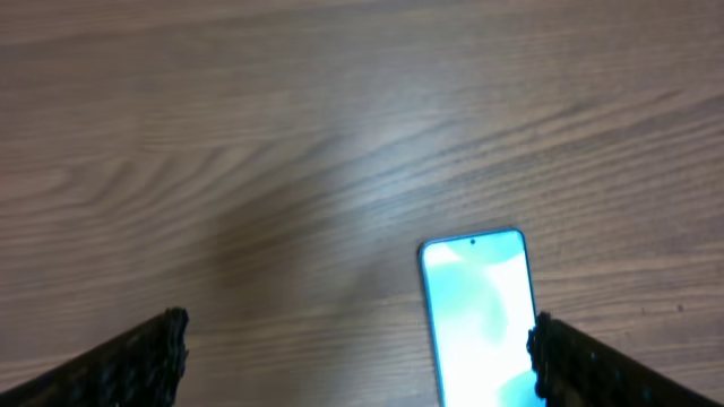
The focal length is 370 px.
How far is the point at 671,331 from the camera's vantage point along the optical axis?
275 millimetres

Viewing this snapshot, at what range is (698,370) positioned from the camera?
0.276 metres

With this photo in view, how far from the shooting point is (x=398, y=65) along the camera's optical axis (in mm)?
261

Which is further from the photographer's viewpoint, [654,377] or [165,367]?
[165,367]

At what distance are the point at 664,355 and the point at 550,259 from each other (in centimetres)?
11.7

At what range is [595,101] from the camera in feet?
0.890

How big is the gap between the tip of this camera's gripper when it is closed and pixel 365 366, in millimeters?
182

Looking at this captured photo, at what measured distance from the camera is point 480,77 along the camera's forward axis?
0.265 metres

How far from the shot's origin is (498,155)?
26.6 cm

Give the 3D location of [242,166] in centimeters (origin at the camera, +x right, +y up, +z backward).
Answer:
(-8.3, 2.6, -25.3)

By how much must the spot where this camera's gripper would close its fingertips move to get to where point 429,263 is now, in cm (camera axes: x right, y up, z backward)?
(4.7, -0.7, -15.8)

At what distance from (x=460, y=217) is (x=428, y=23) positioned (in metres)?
0.142

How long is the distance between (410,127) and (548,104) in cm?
10.5

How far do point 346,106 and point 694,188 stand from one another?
27.0 centimetres

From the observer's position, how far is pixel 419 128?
10.31 inches

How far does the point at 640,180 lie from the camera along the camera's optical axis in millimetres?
273

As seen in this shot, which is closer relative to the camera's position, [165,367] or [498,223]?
[165,367]

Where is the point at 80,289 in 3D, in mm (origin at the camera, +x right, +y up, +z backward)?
(-190, -58, -245)

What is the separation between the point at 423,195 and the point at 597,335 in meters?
0.168

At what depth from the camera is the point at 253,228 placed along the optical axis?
0.253 m

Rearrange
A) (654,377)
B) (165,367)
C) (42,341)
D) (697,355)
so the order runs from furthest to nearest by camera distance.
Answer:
(697,355), (42,341), (165,367), (654,377)

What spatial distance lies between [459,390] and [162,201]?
24.4cm

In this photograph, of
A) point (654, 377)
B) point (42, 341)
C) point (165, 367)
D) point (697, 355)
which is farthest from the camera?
point (697, 355)

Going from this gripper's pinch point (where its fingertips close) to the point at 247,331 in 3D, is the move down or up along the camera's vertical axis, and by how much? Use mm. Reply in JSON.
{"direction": "down", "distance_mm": 54}

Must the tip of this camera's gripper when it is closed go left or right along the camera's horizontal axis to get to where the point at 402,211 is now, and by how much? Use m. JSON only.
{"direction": "right", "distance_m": 0.029}

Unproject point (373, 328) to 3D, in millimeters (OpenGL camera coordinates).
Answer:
(8, -87, -259)

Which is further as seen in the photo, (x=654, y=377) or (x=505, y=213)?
(x=505, y=213)
